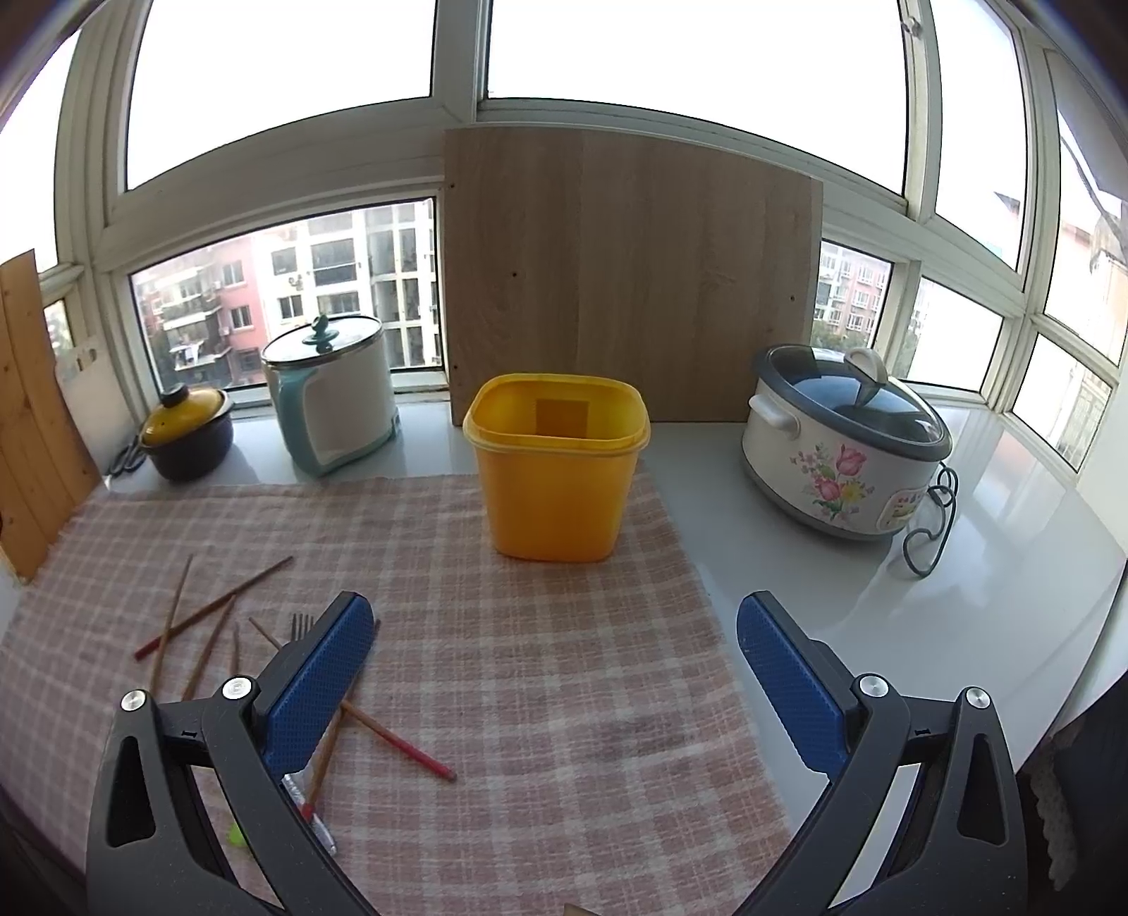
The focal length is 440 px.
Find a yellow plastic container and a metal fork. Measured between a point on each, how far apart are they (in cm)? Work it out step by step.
Yellow plastic container: pixel (558, 443), depth ≈ 31.0 cm
Metal fork: pixel (299, 618), depth ≈ 32.7 cm
Gap in the image plane ≈ 27.9 cm
Depth gap = 32.7 - 31.0 = 1.7 cm
Distance = sqrt(gap in the image plane^2 + depth gap^2) = sqrt(27.9^2 + 1.7^2) = 28.0 cm
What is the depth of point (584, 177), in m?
0.458
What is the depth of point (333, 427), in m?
0.469
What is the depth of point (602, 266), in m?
0.517
